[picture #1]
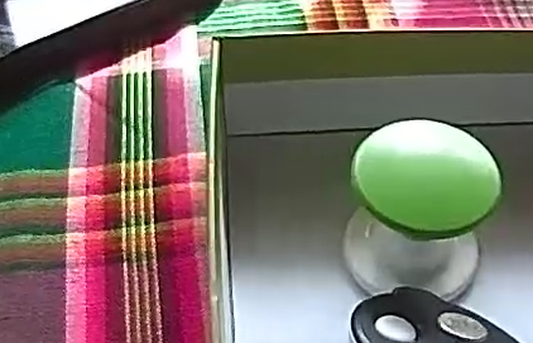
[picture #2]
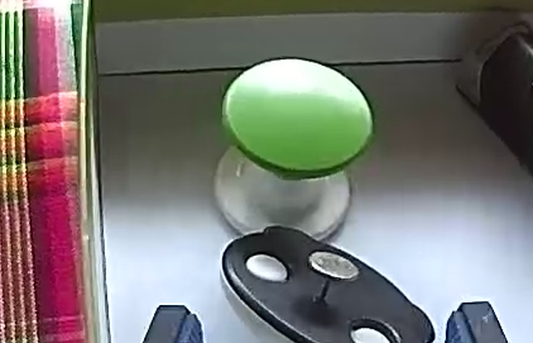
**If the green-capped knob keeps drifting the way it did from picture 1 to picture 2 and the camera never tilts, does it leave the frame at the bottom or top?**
top

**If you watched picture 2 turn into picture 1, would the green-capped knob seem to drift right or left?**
right

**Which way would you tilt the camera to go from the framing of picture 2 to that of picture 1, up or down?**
up

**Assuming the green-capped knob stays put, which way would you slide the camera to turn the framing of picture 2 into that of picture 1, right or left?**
left

